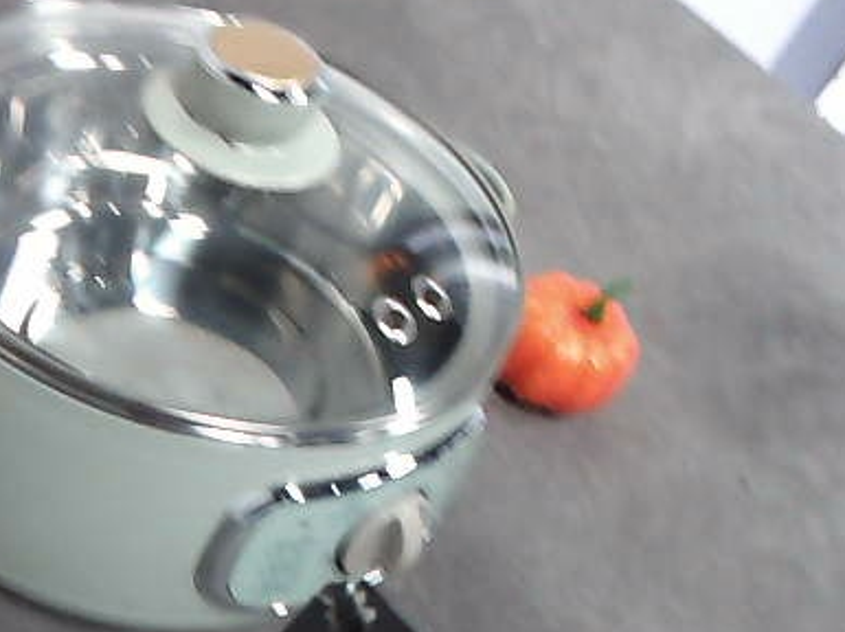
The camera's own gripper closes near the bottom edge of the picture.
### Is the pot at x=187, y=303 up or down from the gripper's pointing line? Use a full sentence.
In the gripper frame, pointing straight at the pot at x=187, y=303 requires the gripper to move down.

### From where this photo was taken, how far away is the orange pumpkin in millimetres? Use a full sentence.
Measured from the camera, the orange pumpkin is 525 millimeters away.

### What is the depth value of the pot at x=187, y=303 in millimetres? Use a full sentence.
The pot is at a depth of 495 millimeters.

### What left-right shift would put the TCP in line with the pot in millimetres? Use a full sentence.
The side offset from the fingertips to the pot works out to 79 millimeters left.

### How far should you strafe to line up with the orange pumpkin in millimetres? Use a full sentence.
The arm's lateral step to align the jaws with the orange pumpkin is 119 millimeters right.

